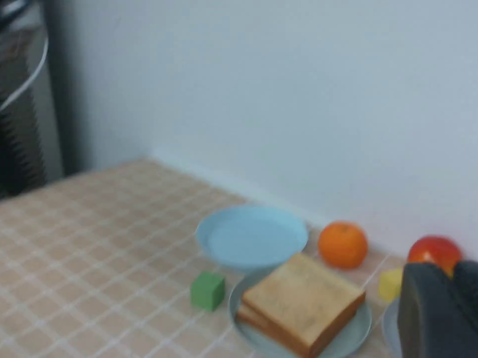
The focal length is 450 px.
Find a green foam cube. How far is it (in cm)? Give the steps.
Position in the image: (207, 286)
Opposite edges: (202, 308), (213, 273)
Span in pixels = sqrt((213 - 202)**2 + (308 - 273)**2) = 37 px
True span ~ 4.9 cm
Depth = focal length * true span / span in pixels = 450 * 4.9 / 37 = 59.6 cm
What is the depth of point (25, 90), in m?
1.062
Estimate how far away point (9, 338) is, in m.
0.560
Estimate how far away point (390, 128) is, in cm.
68.8
